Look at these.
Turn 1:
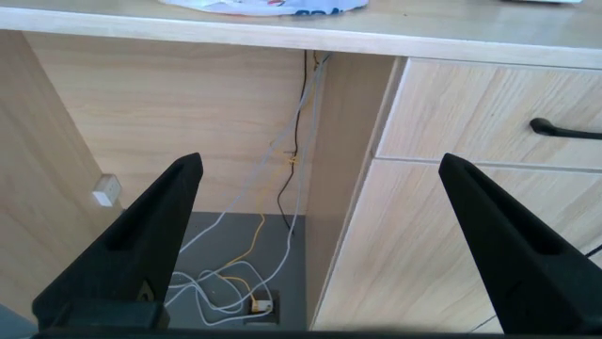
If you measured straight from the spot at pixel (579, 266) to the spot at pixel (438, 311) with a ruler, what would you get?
~766 millimeters
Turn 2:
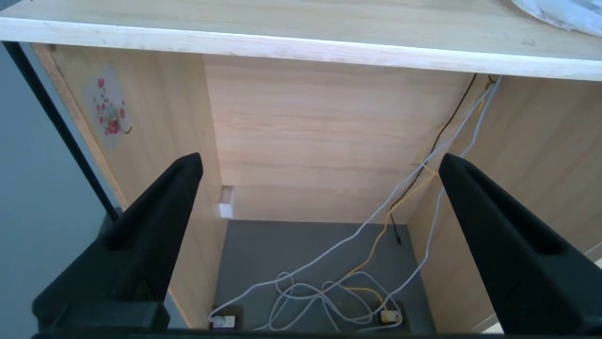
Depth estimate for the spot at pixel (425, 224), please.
~1161 millimeters
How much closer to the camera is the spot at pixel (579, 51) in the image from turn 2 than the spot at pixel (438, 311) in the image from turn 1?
504 millimeters
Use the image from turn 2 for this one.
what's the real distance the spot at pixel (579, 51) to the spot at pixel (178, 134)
~583 millimeters
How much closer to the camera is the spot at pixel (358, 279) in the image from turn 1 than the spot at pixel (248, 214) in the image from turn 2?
607 millimeters
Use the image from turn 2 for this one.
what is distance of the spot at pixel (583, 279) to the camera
~77 millimeters
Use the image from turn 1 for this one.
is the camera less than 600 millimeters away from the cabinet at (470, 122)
Yes
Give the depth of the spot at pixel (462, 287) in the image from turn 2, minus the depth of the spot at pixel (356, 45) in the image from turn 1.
703 millimeters
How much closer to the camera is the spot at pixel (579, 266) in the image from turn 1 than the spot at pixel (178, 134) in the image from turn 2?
528 millimeters
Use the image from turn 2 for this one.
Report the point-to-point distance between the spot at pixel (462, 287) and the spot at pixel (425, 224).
~266 millimeters
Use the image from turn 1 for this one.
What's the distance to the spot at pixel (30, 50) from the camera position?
~797 millimeters
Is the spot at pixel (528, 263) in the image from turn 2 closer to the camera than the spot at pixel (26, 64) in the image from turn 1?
Yes
